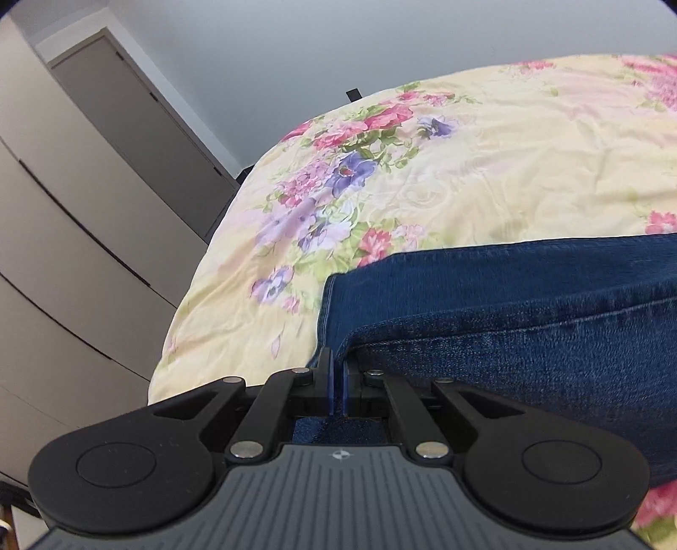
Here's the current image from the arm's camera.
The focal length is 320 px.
Is the camera closer to the surface at (x=494, y=50) than to the surface at (x=230, y=57)?
Answer: yes
From the camera's point of view, which is nearer: the surface at (x=157, y=348) or the surface at (x=349, y=231)?
Answer: The surface at (x=349, y=231) is nearer.
Estimate the camera's range to the surface at (x=397, y=217).
Answer: It's roughly 0.40 m from the lens.
From the camera, how far is the surface at (x=309, y=334)?
Answer: I'd estimate 0.36 m.
What's the distance to the surface at (x=121, y=139) from the camera position?
Answer: Looks like 1.69 m.
If I drew a straight line from the surface at (x=230, y=57) to the surface at (x=494, y=50), how long would it be?
Answer: Somewhere around 1.73 m.
